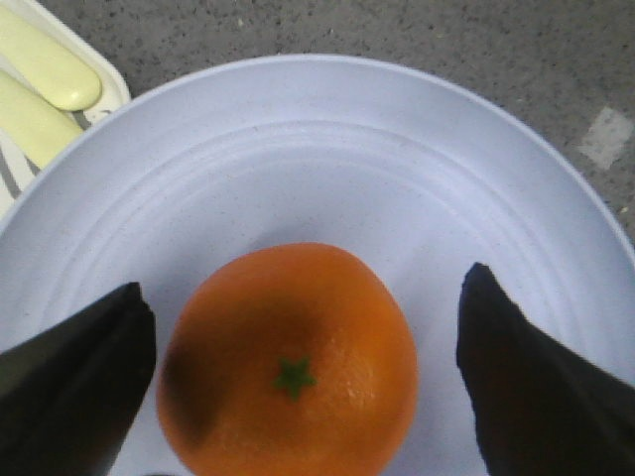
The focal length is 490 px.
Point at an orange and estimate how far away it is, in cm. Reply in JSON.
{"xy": [290, 371], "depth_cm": 11.5}
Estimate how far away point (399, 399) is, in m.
0.123
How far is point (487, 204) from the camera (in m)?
0.189
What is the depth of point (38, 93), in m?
0.208
